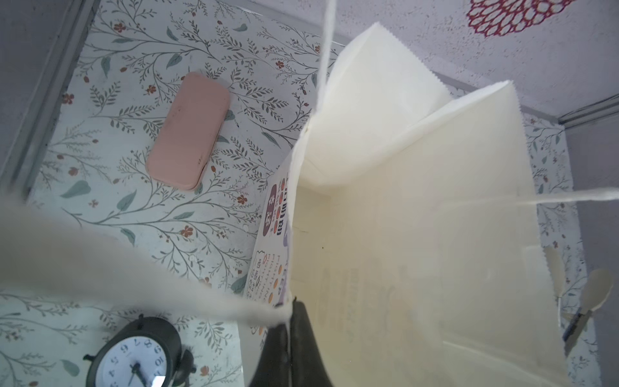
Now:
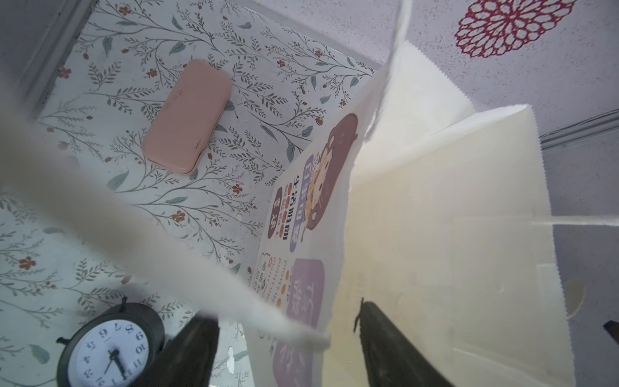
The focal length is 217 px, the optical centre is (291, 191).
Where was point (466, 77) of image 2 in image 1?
[480, 58]
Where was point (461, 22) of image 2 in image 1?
[474, 1]
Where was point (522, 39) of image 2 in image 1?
[543, 12]
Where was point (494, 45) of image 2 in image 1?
[512, 22]
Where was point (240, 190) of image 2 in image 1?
[245, 200]
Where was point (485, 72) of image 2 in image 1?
[502, 51]
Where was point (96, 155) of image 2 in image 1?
[105, 178]
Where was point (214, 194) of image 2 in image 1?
[220, 206]
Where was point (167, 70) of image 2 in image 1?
[165, 84]
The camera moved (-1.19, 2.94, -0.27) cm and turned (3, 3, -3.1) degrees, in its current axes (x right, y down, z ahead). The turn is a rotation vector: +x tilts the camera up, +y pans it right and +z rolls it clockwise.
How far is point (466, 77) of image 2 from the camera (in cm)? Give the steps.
Same point in image 1: (480, 58)
Lens distortion: small, but non-square pixels can throw off triangulation
Depth ~ 53.7 cm
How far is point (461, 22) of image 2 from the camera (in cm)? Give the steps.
Same point in image 1: (474, 1)
Lens distortion: small, but non-square pixels can throw off triangulation
Depth ~ 43.1 cm
